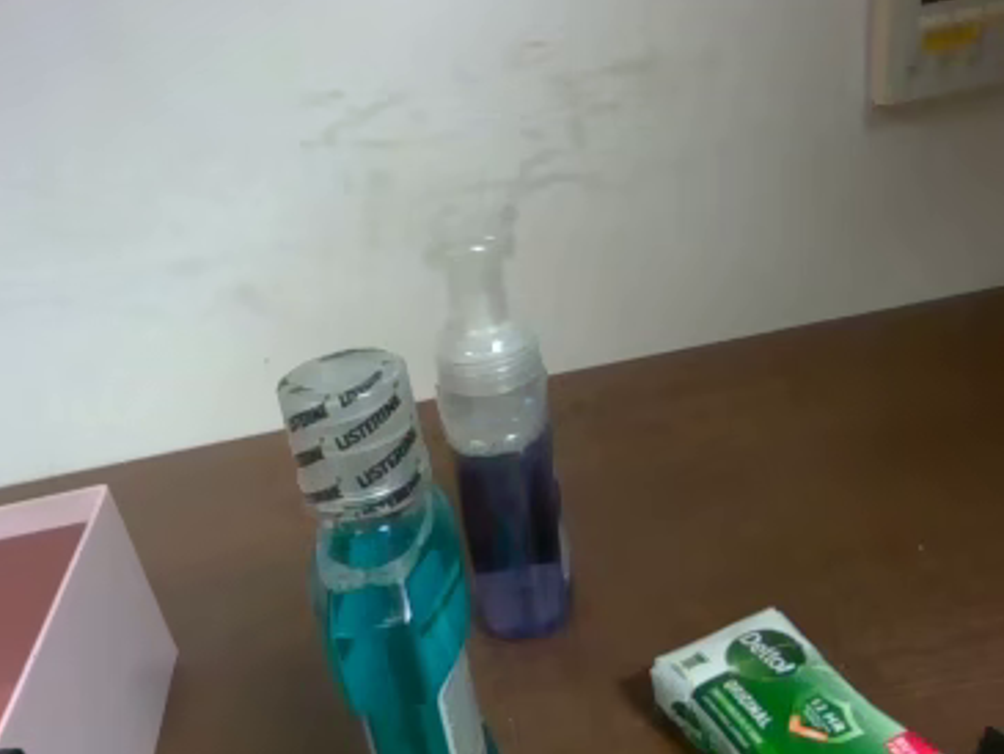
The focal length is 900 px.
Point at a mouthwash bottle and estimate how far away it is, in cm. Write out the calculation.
Pixel: (386, 582)
Edge pixels: (331, 661), (466, 636)
Span in pixels = √((466 − 331)² + (661 − 636)²) = 137 px
Real span ≈ 3.5 cm
Distance from the camera = focal length × real span / span in pixels = 900 × 3.5 / 137 = 23.0 cm
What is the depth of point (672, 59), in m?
0.536
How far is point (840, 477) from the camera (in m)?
0.458
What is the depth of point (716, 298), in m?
0.611
